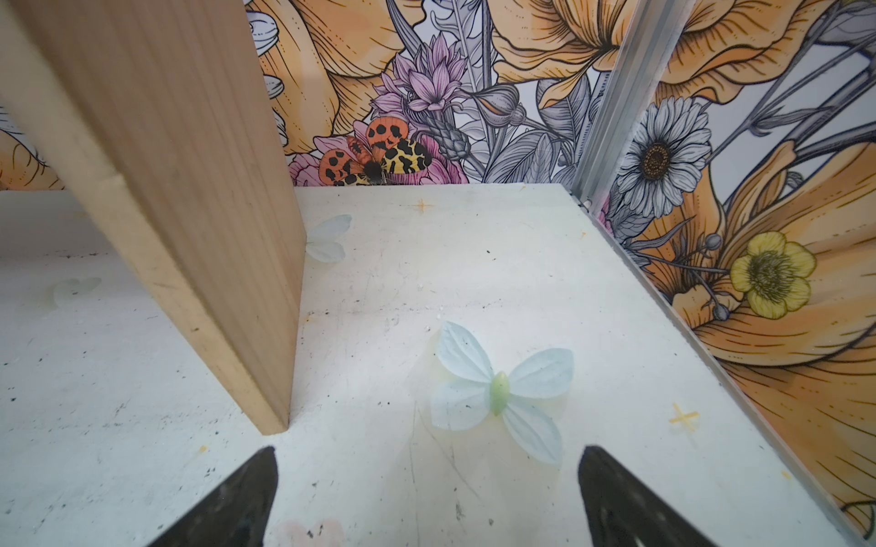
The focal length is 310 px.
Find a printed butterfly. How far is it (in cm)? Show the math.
Pixel: (390, 154)
Edge pixels: (319, 171), (411, 140)
Apparent size = √((411 − 319)² + (171 − 140)²) = 97 px
Actual size ≈ 13.2 cm
Depth = focal length × actual size / apparent size = 310 × 13.2 / 97 = 42.2 cm
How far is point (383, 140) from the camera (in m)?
0.40
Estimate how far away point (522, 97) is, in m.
0.38
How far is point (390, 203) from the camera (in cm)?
37.7
